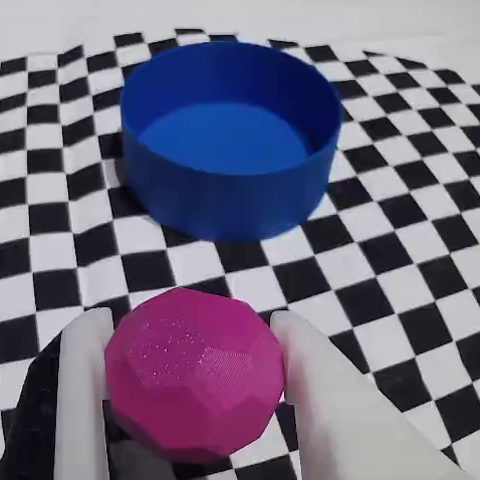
Operator: What width must the gripper clear to close on the round bright blue box located at (231, 123)? In meters, please.
Robot: 0.090 m.
Operator: What's the camera depth reading for the pink ball located at (195, 364)? In meters, please.
Robot: 0.097 m.
Operator: What is the distance between the camera and the round bright blue box located at (231, 123)? In meters, please.
Robot: 0.290 m.
